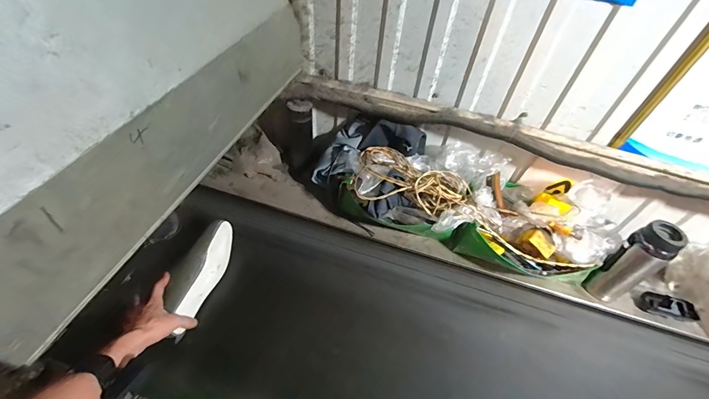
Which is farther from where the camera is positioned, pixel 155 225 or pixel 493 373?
pixel 493 373

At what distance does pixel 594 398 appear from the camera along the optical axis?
733mm

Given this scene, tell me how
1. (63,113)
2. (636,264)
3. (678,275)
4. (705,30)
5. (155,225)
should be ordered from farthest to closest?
(678,275) > (636,264) > (705,30) > (155,225) > (63,113)

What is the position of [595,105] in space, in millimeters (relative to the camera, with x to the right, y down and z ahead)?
(530, -207, 724)

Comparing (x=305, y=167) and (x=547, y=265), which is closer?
(x=547, y=265)

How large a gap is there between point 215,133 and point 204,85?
6.7 centimetres

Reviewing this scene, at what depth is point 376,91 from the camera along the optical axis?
2.910 ft

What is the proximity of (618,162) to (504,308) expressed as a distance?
44.3 centimetres

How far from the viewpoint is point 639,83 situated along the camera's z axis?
66.8cm

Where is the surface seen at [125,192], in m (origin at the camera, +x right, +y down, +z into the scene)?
(-0.242, -0.007, 0.348)

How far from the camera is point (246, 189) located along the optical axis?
44.74 inches

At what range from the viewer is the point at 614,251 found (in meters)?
0.78

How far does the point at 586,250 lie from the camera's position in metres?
0.81

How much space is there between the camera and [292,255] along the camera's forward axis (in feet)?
2.99

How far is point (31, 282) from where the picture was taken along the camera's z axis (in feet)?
0.92

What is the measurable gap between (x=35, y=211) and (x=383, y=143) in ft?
2.61

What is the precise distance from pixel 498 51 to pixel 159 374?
0.98 meters

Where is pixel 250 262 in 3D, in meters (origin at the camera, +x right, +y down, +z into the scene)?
(-0.279, 0.168, 0.883)

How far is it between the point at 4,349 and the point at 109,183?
0.525 feet

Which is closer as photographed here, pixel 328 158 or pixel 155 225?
pixel 155 225

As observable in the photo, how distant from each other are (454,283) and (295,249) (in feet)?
1.46

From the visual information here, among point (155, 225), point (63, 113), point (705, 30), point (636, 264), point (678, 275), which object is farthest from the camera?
point (678, 275)

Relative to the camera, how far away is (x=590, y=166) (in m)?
0.80
